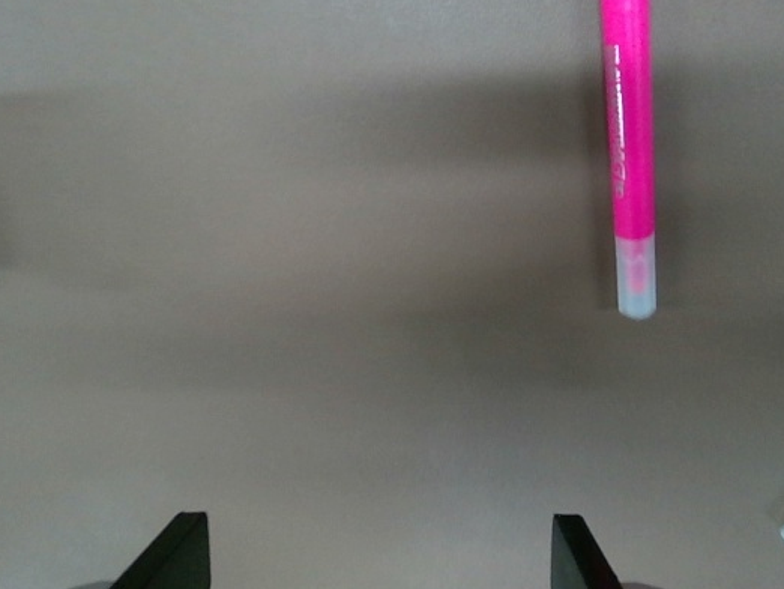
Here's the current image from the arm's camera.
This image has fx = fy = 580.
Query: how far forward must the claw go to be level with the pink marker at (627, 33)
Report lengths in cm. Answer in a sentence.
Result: The axial distance from the jaws to the pink marker at (627, 33) is 5 centimetres.
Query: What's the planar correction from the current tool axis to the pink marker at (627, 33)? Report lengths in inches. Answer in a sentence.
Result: The sideways and vertical offset from the gripper's axis to the pink marker at (627, 33) is 3 inches right and 6 inches up.
